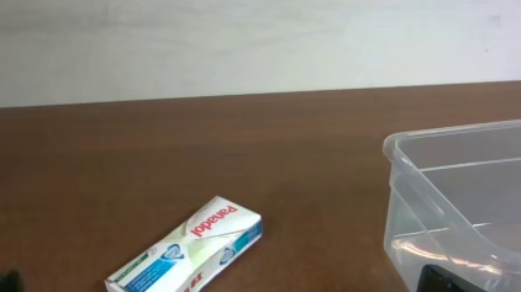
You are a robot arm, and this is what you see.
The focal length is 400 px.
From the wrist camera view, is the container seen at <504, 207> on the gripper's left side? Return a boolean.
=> False
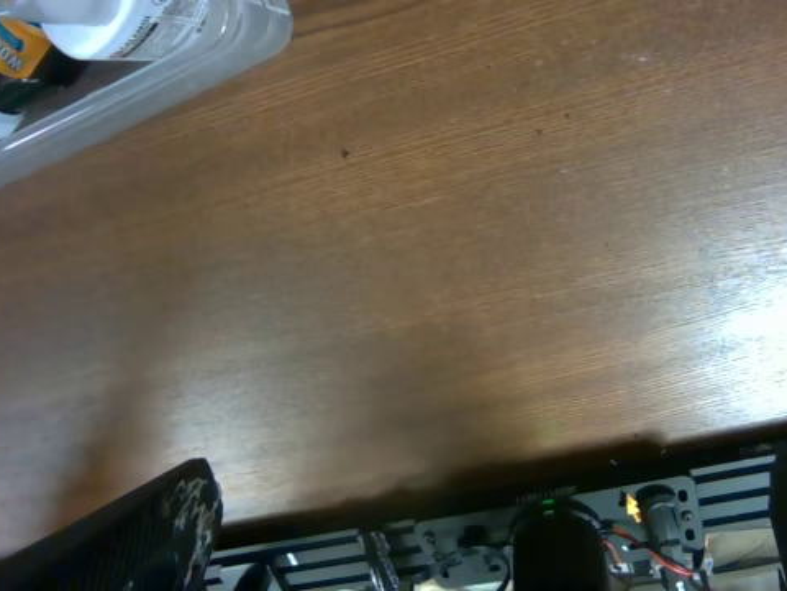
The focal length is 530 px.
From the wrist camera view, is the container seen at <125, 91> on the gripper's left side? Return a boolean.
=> True
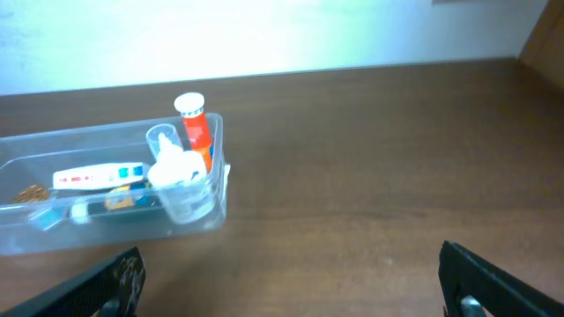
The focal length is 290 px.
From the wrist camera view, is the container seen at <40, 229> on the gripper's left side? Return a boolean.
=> True
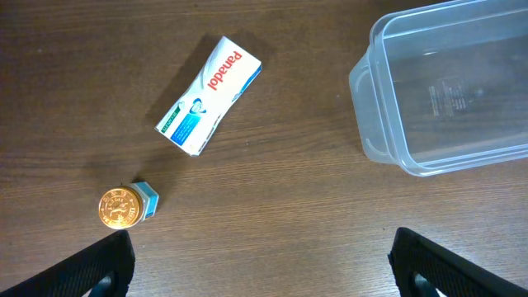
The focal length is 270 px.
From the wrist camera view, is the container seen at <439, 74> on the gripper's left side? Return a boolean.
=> False
